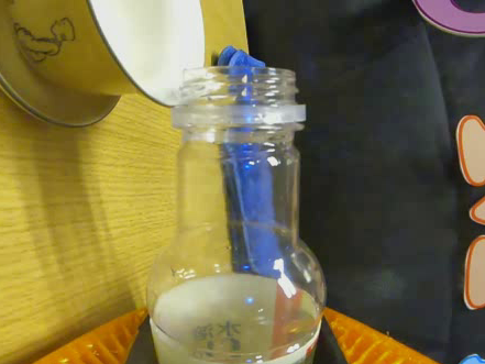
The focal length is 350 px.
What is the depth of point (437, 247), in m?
0.502
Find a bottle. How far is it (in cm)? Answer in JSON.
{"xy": [238, 277], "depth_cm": 9.7}
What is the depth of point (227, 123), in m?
0.095
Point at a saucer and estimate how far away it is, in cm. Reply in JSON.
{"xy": [67, 107], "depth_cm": 12.6}
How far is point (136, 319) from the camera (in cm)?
12.5
